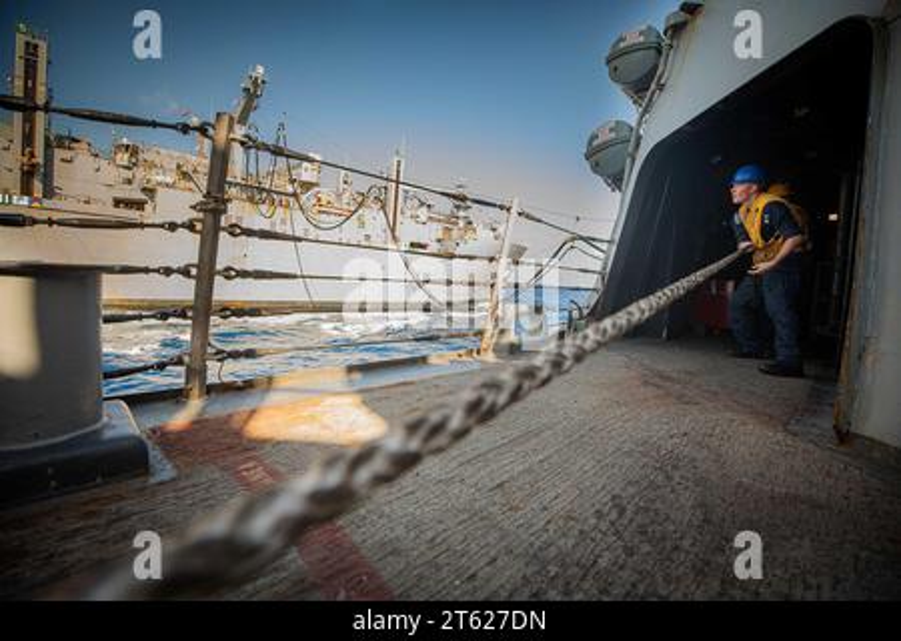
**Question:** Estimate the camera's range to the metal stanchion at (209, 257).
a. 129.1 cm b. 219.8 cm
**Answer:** b

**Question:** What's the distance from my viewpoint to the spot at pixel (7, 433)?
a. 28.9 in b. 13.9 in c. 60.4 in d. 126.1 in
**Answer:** c

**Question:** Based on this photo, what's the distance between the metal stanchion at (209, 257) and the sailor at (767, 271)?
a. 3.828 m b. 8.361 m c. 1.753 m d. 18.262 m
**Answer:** a

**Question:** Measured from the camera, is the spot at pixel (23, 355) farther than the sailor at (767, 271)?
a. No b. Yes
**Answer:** a

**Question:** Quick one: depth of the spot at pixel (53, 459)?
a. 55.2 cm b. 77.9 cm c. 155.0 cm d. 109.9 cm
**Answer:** c

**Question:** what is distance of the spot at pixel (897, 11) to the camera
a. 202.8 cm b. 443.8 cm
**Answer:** a

